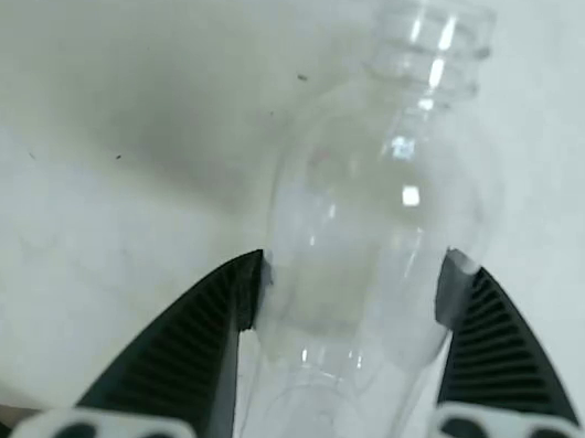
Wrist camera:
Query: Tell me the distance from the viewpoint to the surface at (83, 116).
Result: About 13.3 cm.
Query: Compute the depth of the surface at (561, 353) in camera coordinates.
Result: Roughly 14.1 cm from the viewpoint.
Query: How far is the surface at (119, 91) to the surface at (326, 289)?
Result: ~7.4 cm
